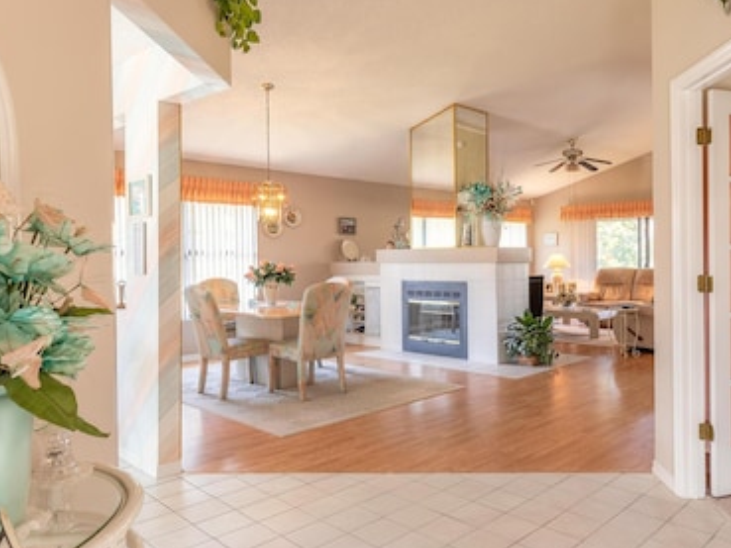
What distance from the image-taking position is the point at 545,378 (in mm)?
5094

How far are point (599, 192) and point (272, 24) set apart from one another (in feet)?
25.1

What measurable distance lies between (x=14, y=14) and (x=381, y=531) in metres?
2.18

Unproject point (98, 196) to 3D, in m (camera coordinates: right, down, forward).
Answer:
(-0.75, -0.23, 1.73)

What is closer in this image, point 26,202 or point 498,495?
point 26,202

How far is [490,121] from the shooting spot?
6621 millimetres

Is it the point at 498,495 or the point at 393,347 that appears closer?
the point at 498,495

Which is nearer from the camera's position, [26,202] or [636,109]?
[26,202]

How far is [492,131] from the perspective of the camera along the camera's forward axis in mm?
6967

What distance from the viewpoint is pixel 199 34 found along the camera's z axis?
246cm

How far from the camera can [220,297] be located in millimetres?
5943

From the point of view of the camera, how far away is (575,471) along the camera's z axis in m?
2.91

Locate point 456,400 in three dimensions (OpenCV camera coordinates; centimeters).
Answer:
(77, 104, 451)

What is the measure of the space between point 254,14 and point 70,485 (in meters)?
2.17

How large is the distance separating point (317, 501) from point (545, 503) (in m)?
1.10

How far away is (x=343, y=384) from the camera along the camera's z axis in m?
4.92

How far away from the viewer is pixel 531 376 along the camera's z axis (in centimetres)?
518

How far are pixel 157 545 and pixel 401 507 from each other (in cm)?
103

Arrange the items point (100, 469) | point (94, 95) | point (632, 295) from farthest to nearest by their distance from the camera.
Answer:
point (632, 295)
point (94, 95)
point (100, 469)

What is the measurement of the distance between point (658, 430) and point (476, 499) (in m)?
1.04

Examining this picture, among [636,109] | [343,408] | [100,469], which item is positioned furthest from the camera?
[636,109]

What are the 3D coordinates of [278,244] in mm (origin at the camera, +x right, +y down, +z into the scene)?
(-1113, -410, 7771)

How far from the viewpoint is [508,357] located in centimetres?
582
